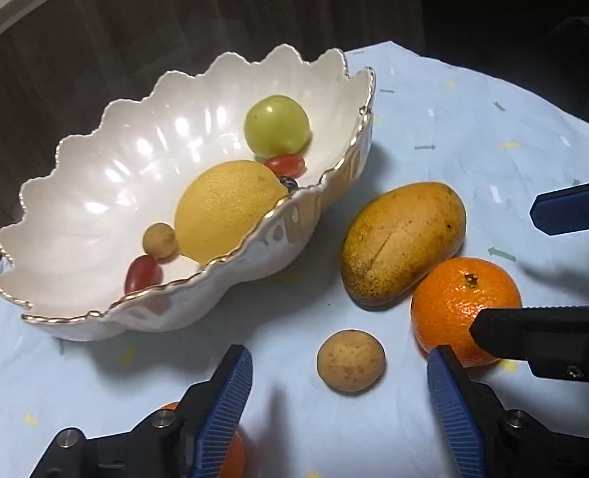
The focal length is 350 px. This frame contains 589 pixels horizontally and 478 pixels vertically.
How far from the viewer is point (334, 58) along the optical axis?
23.8cm

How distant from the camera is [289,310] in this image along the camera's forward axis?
0.172 m

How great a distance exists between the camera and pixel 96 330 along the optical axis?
137 millimetres

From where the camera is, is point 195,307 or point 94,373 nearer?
point 195,307

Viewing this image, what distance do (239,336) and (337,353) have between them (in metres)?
0.060

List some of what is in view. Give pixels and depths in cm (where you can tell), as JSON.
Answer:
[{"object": "green fruit", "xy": [278, 122], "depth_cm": 23.3}, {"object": "yellow citrus", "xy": [224, 208], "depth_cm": 15.9}, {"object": "mango", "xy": [403, 242], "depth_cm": 15.1}, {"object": "small orange", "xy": [228, 468]}, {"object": "small brown fruit", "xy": [351, 360], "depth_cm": 12.6}, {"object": "white scalloped bowl", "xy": [77, 193], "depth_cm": 26.3}]

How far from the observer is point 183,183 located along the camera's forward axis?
0.908 feet

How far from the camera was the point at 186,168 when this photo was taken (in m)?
0.292

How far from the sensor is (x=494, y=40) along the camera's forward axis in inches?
20.68

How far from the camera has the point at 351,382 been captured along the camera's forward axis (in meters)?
0.126

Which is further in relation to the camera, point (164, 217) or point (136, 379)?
point (164, 217)

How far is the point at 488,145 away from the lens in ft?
0.733

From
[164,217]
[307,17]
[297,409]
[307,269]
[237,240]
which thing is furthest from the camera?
[307,17]

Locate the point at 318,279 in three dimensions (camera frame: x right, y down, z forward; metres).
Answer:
(0.012, 0.021, 0.181)

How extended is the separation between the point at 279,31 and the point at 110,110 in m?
0.440

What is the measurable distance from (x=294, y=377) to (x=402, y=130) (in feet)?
0.682

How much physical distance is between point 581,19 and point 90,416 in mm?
1088

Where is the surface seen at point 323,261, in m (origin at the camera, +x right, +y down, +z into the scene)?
(0.015, 0.012, 0.188)
